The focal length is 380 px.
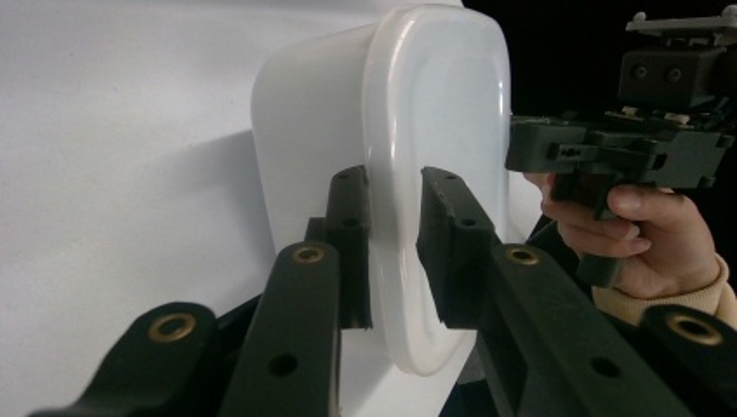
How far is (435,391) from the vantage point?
220mm

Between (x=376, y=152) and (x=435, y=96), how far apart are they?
1.49 inches

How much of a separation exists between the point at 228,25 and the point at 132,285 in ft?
0.428

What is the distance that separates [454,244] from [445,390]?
0.181m

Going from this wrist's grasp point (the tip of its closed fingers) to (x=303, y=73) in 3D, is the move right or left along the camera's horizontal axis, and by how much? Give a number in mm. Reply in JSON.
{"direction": "left", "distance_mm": 28}

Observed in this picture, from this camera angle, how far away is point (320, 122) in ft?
0.436

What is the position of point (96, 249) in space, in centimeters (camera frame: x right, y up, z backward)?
(-8.6, -1.3, -11.8)

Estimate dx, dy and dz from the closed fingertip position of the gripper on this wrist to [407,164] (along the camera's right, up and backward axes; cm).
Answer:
(0.7, 0.9, -0.9)

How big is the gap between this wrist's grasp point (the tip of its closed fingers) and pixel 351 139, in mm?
27

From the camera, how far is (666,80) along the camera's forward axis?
0.688ft

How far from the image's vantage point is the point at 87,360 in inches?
4.27

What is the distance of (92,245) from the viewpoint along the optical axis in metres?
0.117

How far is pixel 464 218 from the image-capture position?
0.084m

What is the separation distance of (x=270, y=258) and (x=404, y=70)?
0.097 m

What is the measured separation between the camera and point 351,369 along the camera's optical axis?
0.587 ft

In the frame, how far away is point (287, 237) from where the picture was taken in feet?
0.542

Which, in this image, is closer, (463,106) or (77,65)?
(77,65)

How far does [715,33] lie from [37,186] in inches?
12.42

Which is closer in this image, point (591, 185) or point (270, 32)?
point (270, 32)

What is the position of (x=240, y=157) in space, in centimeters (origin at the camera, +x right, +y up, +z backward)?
(-5.7, 2.3, -16.8)

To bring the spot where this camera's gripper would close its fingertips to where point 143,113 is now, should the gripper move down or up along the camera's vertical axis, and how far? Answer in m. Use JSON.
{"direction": "up", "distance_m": 0.031}

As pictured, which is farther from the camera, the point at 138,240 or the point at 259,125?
the point at 259,125

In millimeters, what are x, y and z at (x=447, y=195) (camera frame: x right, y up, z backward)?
(20, 3, -95)

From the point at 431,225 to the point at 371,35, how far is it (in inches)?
2.67

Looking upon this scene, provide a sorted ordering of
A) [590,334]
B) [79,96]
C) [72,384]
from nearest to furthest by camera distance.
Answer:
[590,334] → [72,384] → [79,96]

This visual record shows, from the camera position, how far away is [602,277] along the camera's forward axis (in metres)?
0.251

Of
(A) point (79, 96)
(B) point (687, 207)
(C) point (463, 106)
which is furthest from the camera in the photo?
(B) point (687, 207)
